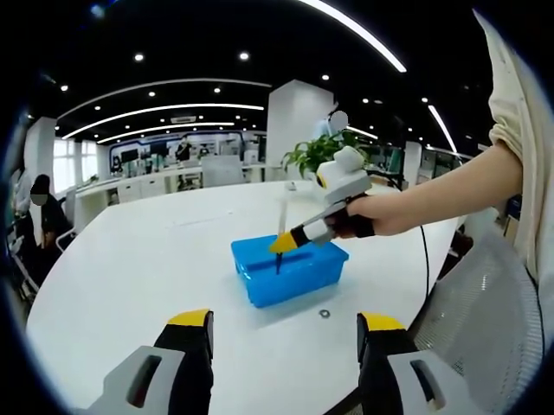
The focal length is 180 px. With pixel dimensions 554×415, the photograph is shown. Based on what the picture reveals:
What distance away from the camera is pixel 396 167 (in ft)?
5.030

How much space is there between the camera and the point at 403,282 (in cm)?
28.9

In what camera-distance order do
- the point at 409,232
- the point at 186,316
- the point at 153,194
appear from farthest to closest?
the point at 153,194 → the point at 409,232 → the point at 186,316

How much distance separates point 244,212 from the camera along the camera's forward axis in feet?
2.081

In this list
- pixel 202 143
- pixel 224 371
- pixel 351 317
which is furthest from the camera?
pixel 202 143

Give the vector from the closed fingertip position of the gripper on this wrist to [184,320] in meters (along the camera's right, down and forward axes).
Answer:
(-0.064, -0.002, -0.031)

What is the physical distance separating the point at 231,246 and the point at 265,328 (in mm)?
146

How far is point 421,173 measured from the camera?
4449 millimetres

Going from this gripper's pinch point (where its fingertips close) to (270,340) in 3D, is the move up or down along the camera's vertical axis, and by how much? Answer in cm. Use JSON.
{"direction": "down", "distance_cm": 8.1}

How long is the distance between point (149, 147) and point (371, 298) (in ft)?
18.596

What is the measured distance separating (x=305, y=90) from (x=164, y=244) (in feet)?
11.504

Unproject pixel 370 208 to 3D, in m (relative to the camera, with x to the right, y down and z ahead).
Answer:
(0.113, -0.022, 0.228)

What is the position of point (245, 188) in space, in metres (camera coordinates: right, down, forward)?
(-0.246, -0.220, 1.046)

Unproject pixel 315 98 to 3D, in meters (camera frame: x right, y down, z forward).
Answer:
(0.542, -2.402, 2.833)

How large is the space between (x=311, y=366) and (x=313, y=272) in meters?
0.134

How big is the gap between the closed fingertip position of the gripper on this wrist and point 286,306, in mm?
142

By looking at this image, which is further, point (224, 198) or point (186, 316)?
point (224, 198)

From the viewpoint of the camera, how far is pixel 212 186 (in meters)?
1.616

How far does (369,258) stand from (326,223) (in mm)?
197

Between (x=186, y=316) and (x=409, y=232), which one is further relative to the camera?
(x=409, y=232)

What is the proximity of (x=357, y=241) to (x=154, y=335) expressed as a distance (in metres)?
0.473

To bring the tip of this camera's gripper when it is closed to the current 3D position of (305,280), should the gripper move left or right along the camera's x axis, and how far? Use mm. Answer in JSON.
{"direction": "right", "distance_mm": 23}

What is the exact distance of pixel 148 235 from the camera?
41.7 cm

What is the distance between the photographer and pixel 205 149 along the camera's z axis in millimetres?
4391

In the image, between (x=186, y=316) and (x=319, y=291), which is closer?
(x=186, y=316)

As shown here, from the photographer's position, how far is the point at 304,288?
0.263 metres

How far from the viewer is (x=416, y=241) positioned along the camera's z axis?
0.458 m
